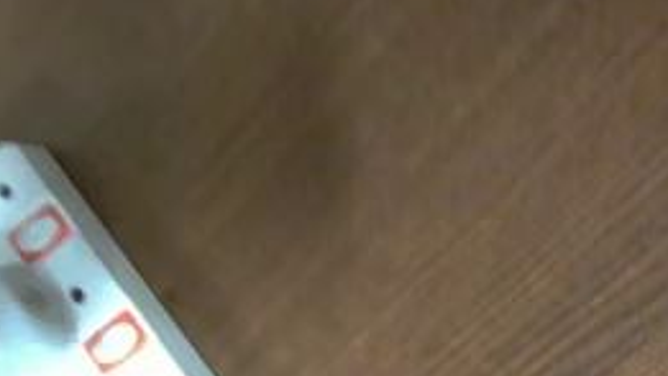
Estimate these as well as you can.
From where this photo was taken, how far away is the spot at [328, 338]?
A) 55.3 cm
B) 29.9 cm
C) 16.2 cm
B) 29.9 cm
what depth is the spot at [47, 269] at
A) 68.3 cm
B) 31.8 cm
B) 31.8 cm
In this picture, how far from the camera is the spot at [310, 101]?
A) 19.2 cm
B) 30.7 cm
B) 30.7 cm
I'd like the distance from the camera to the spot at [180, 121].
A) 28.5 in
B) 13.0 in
B) 13.0 in
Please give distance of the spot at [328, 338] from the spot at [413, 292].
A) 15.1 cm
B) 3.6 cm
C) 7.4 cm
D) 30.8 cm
B) 3.6 cm
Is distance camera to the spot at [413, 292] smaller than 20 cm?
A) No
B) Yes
A) No
